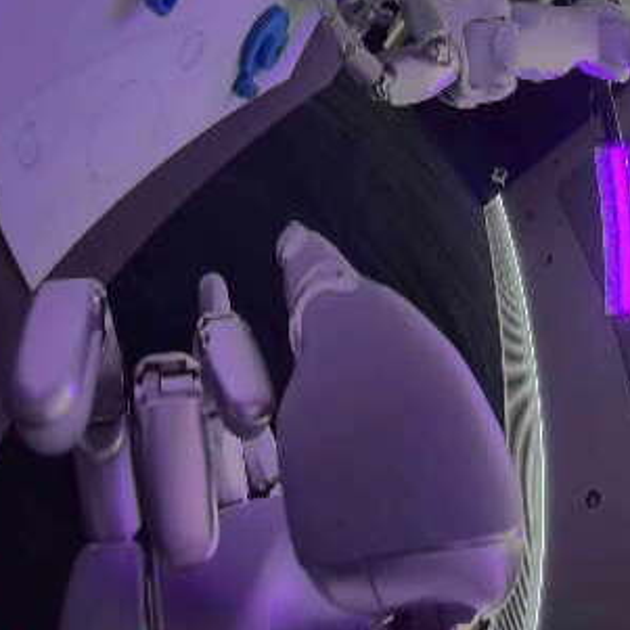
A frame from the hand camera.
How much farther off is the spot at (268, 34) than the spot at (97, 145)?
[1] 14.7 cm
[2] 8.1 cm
2
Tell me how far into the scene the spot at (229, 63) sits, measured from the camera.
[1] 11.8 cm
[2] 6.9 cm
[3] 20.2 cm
3
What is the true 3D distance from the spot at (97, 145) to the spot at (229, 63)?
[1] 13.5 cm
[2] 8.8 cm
1
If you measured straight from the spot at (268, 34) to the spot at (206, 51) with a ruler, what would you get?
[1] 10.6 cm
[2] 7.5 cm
2
